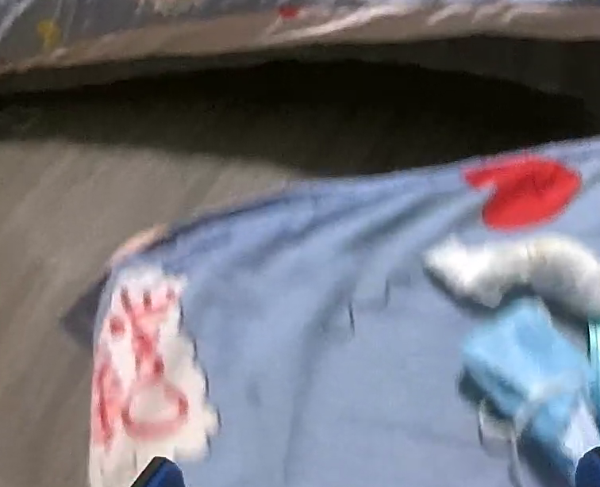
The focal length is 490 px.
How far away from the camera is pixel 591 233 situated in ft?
0.930

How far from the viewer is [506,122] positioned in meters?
0.761

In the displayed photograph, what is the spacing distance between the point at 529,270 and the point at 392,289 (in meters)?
0.080

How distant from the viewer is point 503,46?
0.544m

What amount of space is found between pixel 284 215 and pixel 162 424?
15.3 cm

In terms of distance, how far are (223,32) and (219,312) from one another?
55.8 centimetres

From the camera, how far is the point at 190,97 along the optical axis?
979mm

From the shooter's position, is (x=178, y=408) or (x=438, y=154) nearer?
(x=178, y=408)

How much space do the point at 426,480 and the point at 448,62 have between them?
55.8 centimetres

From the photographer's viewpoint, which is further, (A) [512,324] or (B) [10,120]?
(B) [10,120]

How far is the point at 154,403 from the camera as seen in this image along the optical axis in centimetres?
24.7

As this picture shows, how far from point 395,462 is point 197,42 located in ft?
2.324

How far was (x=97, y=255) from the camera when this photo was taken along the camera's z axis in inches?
28.35

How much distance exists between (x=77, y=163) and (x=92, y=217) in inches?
8.15

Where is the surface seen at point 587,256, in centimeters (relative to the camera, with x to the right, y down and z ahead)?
(15.8, 0.3, 23.7)

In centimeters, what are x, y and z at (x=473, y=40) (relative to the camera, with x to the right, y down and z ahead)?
(20.7, -26.8, 55.9)

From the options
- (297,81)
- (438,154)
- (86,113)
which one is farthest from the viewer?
(86,113)

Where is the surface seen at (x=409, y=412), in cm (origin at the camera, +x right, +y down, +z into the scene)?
(5.4, 8.4, 23.0)

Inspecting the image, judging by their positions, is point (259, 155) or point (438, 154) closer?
point (438, 154)

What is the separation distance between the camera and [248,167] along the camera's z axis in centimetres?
78.3

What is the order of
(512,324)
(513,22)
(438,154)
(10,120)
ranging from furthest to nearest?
(10,120), (438,154), (513,22), (512,324)

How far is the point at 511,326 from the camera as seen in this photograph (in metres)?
0.219

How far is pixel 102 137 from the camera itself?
0.966 metres
